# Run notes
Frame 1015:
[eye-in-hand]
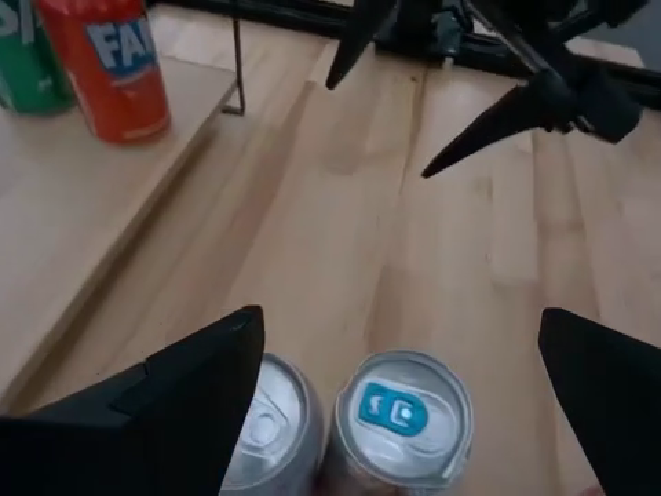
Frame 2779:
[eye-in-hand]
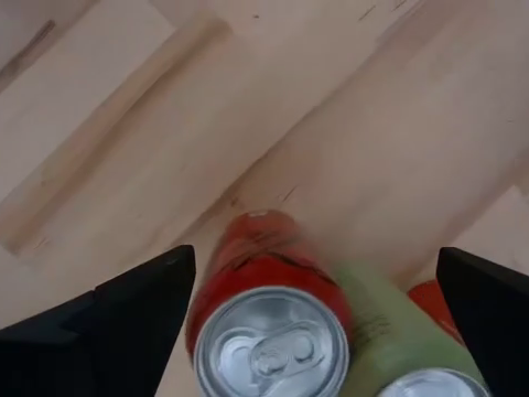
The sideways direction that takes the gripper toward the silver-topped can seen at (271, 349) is left.
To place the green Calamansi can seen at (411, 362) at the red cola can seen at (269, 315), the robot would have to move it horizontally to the left in the image.
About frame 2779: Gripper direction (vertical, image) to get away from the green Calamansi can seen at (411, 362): up.
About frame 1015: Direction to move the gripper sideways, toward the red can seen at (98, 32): left.
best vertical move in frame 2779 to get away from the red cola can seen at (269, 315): up
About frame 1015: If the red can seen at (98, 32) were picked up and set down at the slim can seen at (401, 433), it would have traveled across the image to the right.
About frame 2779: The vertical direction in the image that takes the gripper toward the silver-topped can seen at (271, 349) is down.
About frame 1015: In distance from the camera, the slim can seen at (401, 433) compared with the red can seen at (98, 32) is closer.
